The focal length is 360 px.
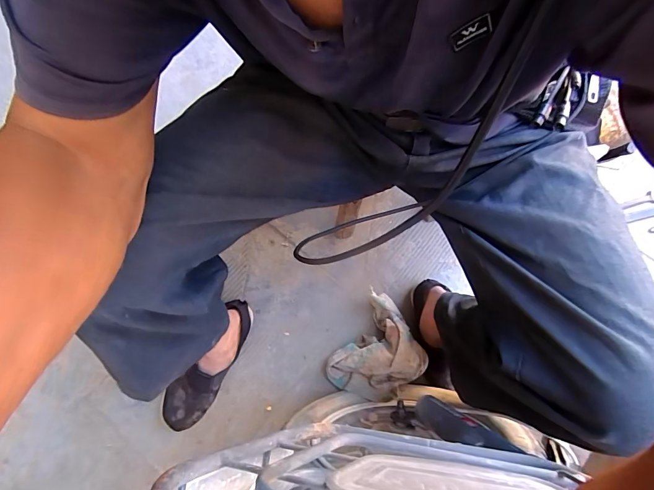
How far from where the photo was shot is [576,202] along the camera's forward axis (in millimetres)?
371

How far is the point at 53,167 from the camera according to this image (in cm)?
22.1

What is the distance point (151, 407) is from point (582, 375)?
0.704m

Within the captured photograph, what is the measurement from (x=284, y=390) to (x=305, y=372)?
53 millimetres

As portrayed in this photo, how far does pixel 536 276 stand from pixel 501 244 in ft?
0.165

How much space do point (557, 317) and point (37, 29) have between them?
0.439 meters

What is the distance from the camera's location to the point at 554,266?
35.7 centimetres

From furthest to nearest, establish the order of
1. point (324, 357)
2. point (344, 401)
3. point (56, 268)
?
point (324, 357) → point (344, 401) → point (56, 268)

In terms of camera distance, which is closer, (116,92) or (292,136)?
(116,92)

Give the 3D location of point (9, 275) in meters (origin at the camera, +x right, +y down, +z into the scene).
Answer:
(-0.162, 0.015, 0.184)

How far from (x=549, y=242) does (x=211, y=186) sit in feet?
1.114

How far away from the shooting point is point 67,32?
0.633ft

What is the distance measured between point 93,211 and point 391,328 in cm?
56.1

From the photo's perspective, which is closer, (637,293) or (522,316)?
(637,293)

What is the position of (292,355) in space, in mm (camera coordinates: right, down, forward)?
(-71, 225, 737)

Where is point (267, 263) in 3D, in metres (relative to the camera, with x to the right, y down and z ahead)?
(-0.130, 0.042, 0.795)

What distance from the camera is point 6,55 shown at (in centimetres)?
85.2

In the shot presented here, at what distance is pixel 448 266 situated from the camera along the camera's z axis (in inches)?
31.52

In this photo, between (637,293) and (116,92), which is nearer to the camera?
(116,92)

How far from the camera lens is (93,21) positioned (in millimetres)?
198

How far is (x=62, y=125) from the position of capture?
0.227m

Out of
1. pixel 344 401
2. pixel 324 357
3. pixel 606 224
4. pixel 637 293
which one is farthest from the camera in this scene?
pixel 324 357

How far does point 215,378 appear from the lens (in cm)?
65.8
